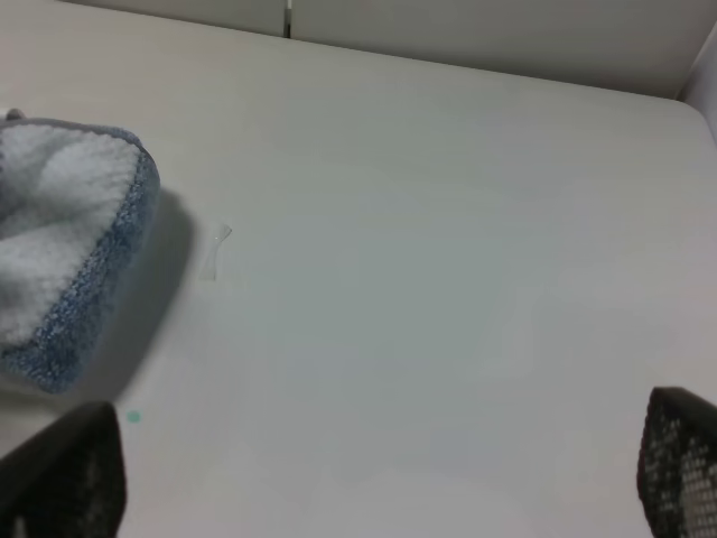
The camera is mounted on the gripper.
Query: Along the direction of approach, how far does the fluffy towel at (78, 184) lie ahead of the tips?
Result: 0.30 meters.
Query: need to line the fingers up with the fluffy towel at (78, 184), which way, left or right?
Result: Left.
